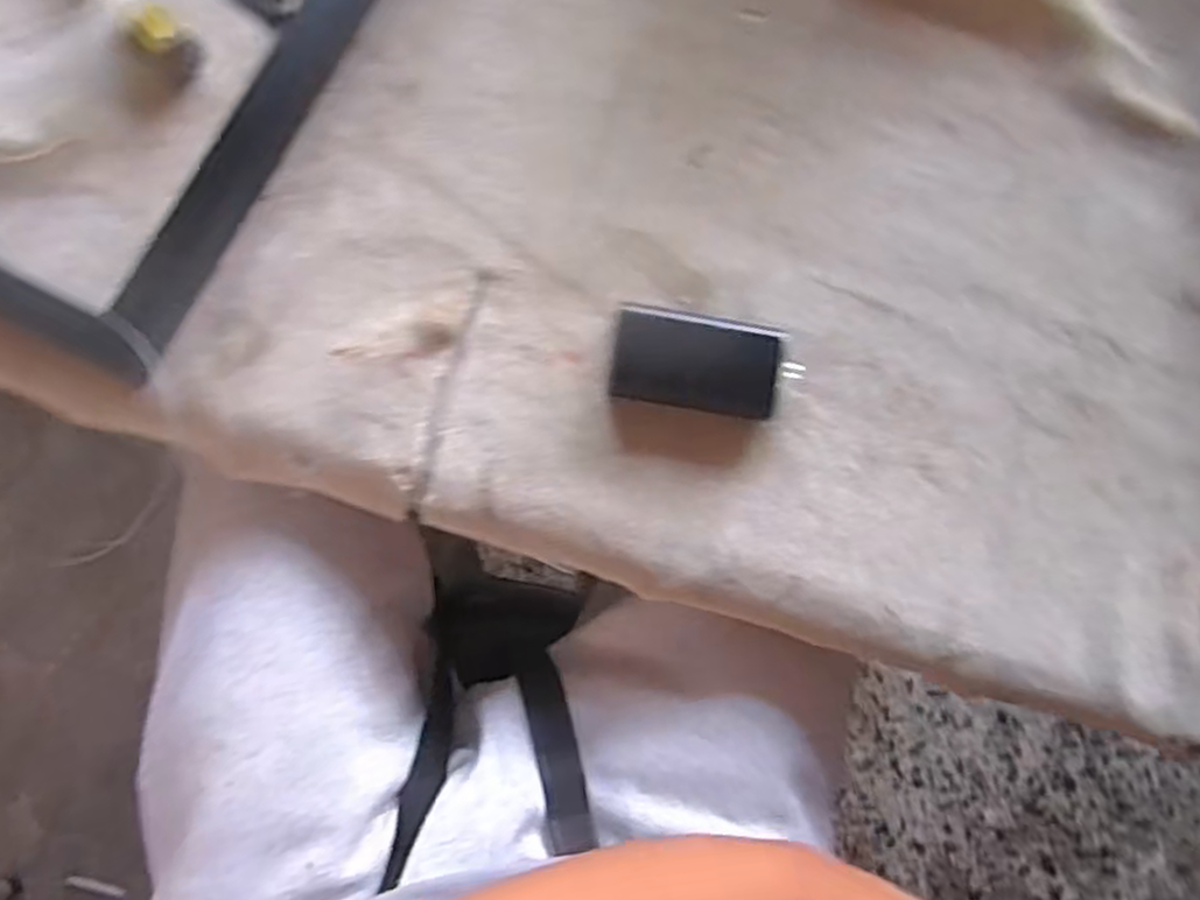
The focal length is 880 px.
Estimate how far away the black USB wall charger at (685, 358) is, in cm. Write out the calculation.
Edge pixels: (611, 351), (781, 378)
True size ≈ 8.5 cm
Size in pixels = √((781 - 611)² + (378 - 351)²) = 172 px
Depth = focal length · true size / size in pixels = 880 · 8.5 / 172 = 43.5 cm
